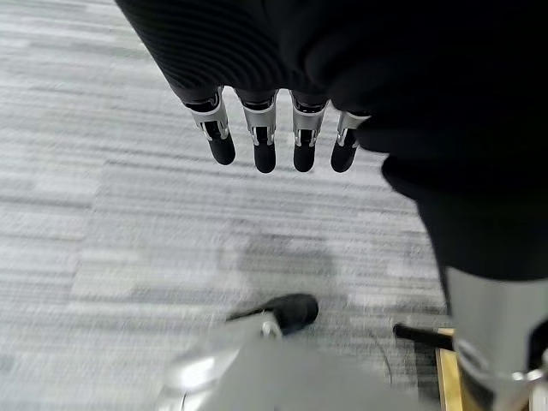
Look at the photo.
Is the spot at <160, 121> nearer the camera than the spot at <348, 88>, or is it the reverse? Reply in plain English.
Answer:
Weighing the spot at <160, 121> against the spot at <348, 88> for camera distance, the nearer is the spot at <348, 88>.
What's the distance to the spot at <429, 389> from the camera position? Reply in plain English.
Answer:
Along the camera's viewing axis, the spot at <429, 389> is 551 mm out.
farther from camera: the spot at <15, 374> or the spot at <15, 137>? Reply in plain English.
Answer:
Between the spot at <15, 137> and the spot at <15, 374>, the one that lies farther from the camera is the spot at <15, 137>.
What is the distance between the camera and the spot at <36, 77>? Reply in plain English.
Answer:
The distance between the camera and the spot at <36, 77> comes out to 618 mm.
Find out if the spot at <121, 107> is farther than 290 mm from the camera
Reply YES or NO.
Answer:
YES
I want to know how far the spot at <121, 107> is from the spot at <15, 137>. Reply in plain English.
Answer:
Taking depth into account, the spot at <121, 107> and the spot at <15, 137> are 223 mm apart.
